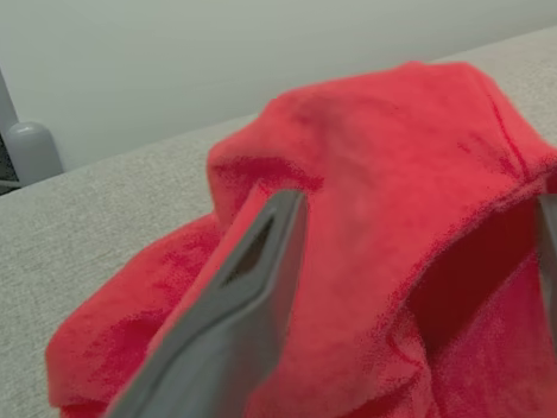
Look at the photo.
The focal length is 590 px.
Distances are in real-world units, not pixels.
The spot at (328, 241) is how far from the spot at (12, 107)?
Looks like 571 millimeters.

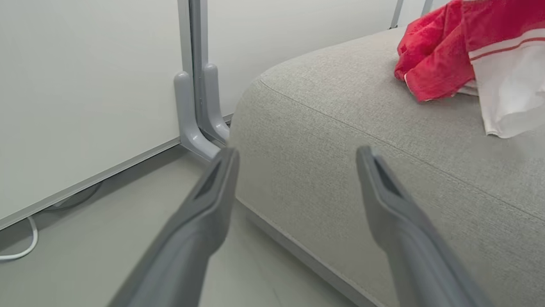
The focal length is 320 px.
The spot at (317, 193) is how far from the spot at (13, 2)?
Looks like 495 millimeters.

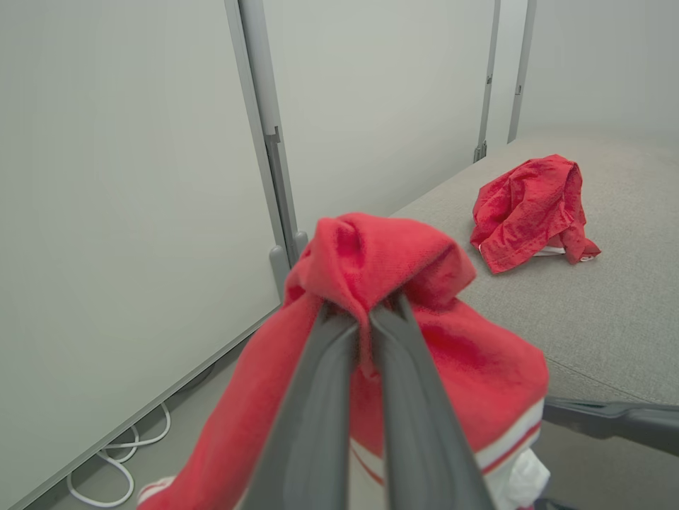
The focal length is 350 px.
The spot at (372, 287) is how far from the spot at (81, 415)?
Looks like 738 millimeters.

